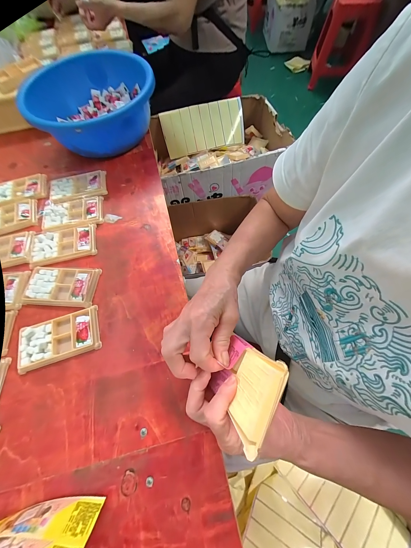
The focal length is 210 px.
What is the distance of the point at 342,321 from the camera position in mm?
220

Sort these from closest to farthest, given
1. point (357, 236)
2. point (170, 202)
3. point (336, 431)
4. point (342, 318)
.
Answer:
point (357, 236), point (342, 318), point (336, 431), point (170, 202)

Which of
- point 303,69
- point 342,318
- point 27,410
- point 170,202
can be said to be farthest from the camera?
point 303,69

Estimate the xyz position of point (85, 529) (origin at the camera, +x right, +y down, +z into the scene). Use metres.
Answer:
(-0.142, 0.304, 0.244)

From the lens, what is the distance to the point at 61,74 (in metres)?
0.560

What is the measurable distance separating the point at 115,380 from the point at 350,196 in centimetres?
40.4

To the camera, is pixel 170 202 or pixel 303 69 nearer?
pixel 170 202

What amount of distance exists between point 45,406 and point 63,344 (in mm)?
95

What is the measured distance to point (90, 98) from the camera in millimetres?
613

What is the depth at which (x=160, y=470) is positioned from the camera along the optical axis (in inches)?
11.45

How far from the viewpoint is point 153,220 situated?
1.544 ft

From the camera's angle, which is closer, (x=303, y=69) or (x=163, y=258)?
(x=163, y=258)

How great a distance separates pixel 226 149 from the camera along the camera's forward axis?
0.851 m

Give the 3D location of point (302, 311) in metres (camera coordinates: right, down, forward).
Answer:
(0.135, 0.052, 0.286)

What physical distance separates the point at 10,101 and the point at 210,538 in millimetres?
1022

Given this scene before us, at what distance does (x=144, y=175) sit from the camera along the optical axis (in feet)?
1.728

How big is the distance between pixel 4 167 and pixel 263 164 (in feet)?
2.549

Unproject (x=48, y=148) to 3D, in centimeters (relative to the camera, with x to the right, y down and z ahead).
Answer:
(-44.5, -35.6, 59.1)

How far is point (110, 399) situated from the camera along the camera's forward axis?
32.8 centimetres

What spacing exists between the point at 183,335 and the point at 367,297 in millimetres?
184

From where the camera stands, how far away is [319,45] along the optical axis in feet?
5.289

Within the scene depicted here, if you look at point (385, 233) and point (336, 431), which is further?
point (336, 431)

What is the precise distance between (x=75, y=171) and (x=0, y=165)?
0.725ft
